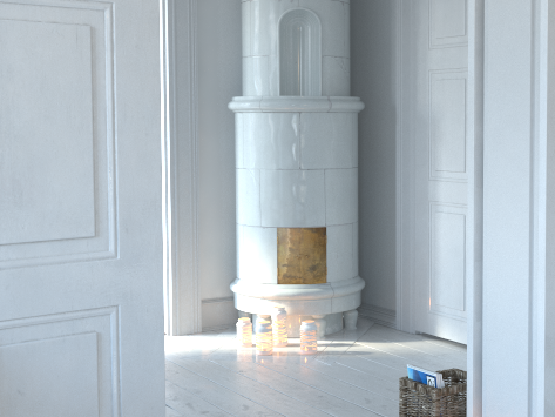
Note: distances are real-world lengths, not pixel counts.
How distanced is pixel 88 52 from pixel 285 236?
3329mm

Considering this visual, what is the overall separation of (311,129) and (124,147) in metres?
3.19

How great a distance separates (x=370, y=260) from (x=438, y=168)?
96cm

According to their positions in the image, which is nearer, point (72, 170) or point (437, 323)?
point (72, 170)

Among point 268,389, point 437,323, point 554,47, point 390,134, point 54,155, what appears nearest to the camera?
point 54,155

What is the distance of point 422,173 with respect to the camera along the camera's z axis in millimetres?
5745

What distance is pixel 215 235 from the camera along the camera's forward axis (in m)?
6.12

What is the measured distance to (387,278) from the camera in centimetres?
620

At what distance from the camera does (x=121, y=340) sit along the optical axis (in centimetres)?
256

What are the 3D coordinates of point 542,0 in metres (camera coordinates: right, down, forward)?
(0.83, -0.65, 3.17)

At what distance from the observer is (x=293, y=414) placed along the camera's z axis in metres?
4.34

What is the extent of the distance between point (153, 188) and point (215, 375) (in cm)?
259

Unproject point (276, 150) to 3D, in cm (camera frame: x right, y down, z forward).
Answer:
(0, -31, 569)

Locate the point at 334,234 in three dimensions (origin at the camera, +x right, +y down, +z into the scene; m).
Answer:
(0.32, 0.14, 5.77)

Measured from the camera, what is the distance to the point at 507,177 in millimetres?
3378

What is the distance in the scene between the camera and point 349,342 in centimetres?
569

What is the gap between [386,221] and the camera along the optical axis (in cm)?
618

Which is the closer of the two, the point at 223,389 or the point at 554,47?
the point at 554,47

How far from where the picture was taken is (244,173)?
5834 mm

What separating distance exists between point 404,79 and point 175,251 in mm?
1618

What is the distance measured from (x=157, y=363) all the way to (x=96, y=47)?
0.78m

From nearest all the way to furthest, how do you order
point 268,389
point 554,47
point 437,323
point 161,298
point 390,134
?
point 161,298 < point 554,47 < point 268,389 < point 437,323 < point 390,134
